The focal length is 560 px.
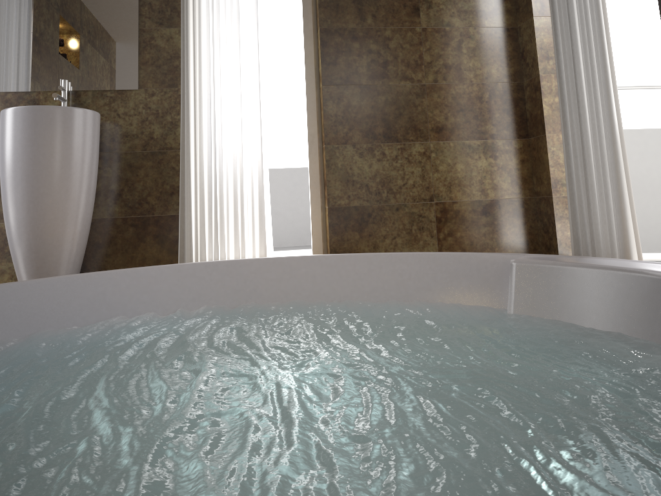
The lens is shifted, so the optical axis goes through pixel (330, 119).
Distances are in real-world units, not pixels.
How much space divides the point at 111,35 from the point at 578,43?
2535mm

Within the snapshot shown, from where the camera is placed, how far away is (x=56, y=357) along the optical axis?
1159mm

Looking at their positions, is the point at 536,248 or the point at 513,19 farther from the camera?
the point at 513,19

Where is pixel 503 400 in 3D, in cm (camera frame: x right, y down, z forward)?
(25, 40, 80)

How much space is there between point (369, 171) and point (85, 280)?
6.36 feet

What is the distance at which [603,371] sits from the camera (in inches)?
35.8

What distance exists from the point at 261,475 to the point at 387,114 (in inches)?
110

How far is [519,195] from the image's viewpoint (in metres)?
3.37

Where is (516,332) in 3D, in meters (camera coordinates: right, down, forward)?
(0.40, 0.46, 1.20)

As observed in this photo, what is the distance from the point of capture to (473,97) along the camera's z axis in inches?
135

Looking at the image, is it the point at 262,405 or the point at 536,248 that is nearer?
the point at 262,405

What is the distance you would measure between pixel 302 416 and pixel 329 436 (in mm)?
65

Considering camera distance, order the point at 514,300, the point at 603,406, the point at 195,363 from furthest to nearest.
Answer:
1. the point at 514,300
2. the point at 195,363
3. the point at 603,406

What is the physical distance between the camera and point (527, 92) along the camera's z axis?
3.45 meters

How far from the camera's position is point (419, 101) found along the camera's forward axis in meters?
3.38

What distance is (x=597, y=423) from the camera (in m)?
0.71

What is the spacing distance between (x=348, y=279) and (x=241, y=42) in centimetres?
190

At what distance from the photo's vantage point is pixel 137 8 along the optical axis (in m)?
3.23

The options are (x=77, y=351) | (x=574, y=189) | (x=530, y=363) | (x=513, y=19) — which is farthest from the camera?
(x=513, y=19)

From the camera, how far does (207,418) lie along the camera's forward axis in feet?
2.61

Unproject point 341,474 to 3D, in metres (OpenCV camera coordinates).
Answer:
(0.01, 0.38, 0.60)

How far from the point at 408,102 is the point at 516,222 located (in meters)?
0.96

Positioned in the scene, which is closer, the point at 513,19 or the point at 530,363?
the point at 530,363
